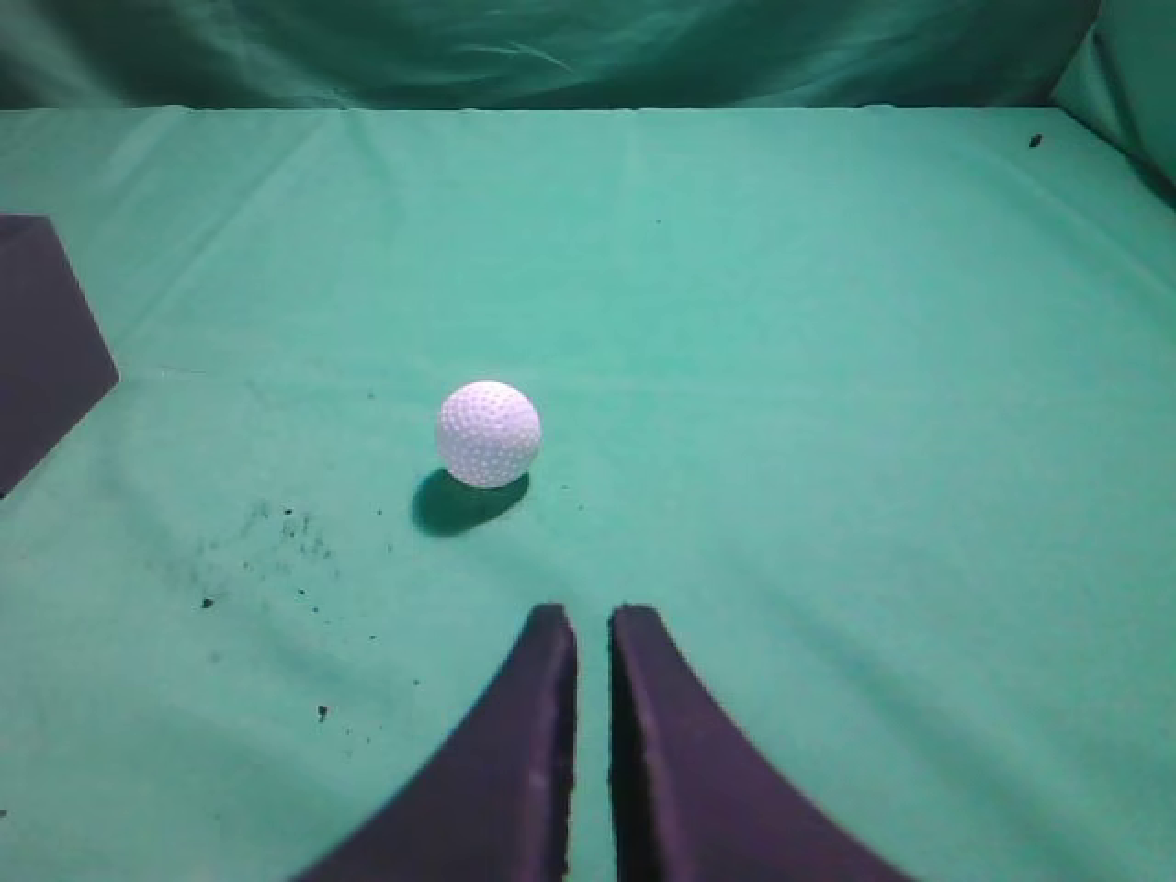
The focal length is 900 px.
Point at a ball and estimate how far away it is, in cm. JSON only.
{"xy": [489, 434], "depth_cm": 31.5}
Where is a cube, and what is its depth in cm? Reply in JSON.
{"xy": [41, 340], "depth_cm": 36.3}
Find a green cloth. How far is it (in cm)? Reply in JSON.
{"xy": [827, 370], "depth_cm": 39.2}
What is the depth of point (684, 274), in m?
0.466
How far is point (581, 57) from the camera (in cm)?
68.0
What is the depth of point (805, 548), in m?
0.309
